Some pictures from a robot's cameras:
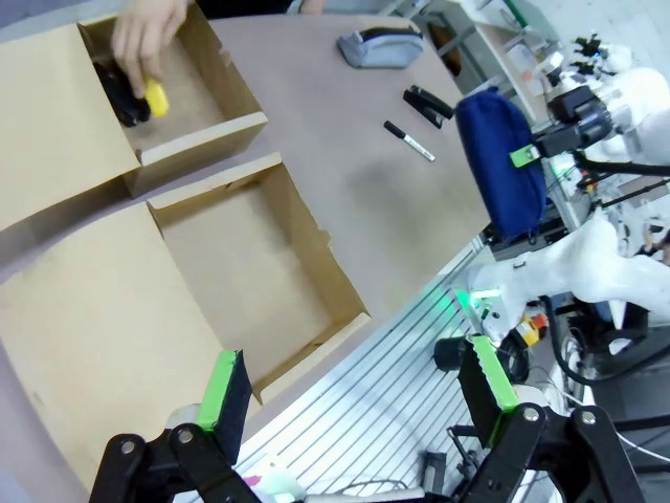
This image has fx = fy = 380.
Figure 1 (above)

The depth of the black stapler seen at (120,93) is 15.4 inches.
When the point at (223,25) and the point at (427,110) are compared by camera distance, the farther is the point at (427,110).
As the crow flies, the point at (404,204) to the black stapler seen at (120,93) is 20.1 inches.
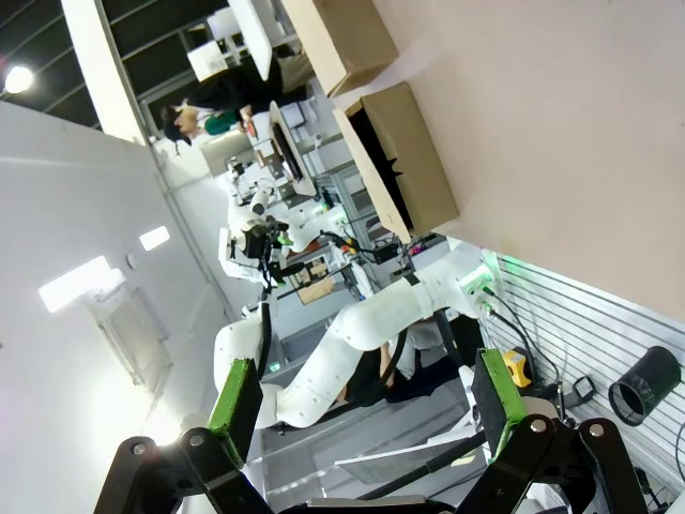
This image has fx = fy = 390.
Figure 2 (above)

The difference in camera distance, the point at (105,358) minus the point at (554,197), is 77.7 inches.
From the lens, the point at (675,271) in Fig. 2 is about 9.8 inches away.
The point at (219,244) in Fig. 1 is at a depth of 18.8 inches.
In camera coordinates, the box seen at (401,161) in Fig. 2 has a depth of 23.2 inches.
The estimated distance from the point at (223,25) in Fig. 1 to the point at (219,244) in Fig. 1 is 16.2 inches.
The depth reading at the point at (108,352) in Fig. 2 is 95.3 inches.
